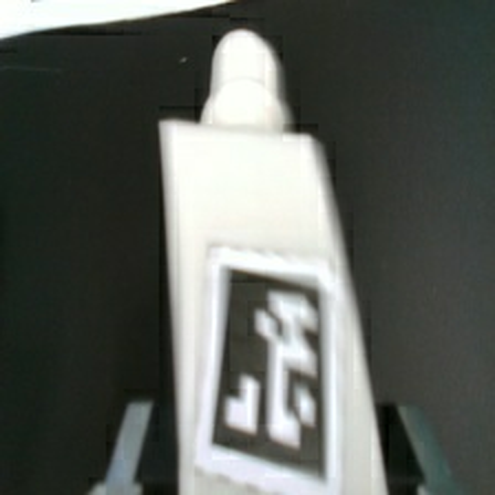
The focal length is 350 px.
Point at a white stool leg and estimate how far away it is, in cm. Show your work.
Position in the image: (255, 244)
Edge pixels: (168, 270), (345, 261)
Size in the image = √((345 − 168)² + (270 − 261)²) = 177 px
True size ≈ 3.6 cm
Distance = focal length × true size ÷ size in the image = 350 × 3.6 ÷ 177 = 7.1 cm
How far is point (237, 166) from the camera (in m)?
0.077
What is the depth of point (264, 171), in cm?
7.7
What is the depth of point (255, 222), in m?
0.073
